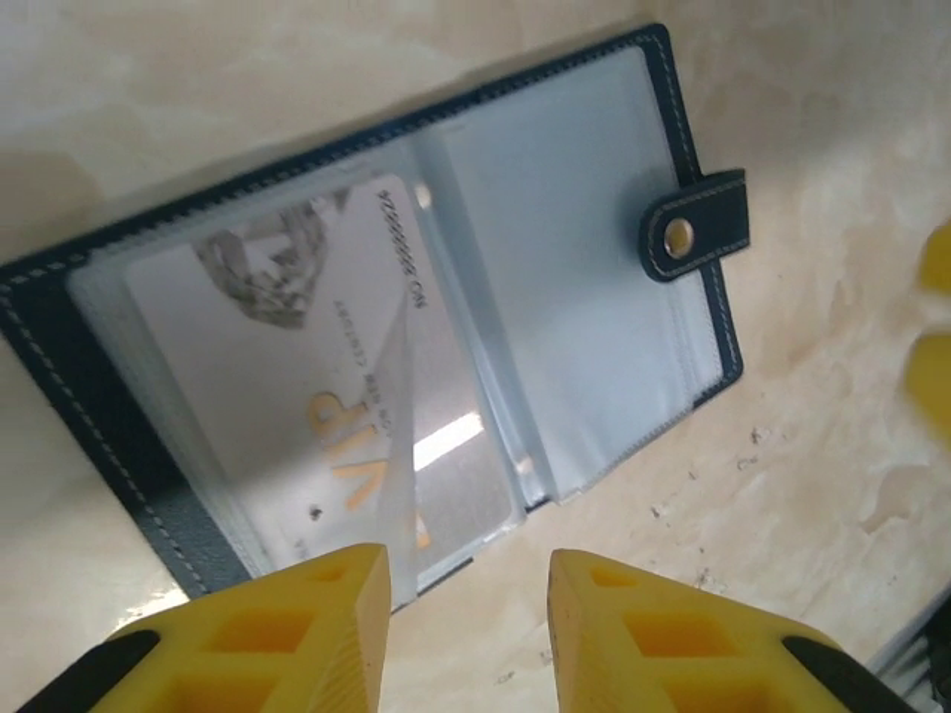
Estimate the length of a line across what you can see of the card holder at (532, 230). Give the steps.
Physical size ≈ 16.1 cm
Edge pixels: (102, 472), (747, 229)
Size in pixels = √((747 - 102)² + (472 - 229)²) = 689 px
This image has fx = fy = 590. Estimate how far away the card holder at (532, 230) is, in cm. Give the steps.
Distance from the camera = focal length · physical size / size in pixels = 590 · 16.1 / 689 = 13.8 cm
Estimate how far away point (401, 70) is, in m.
0.12
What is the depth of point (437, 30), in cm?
12.7
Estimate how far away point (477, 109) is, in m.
0.13
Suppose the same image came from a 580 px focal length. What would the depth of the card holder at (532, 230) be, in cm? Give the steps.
Distance from the camera = focal length · physical size / size in pixels = 580 · 16.1 / 689 = 13.6 cm
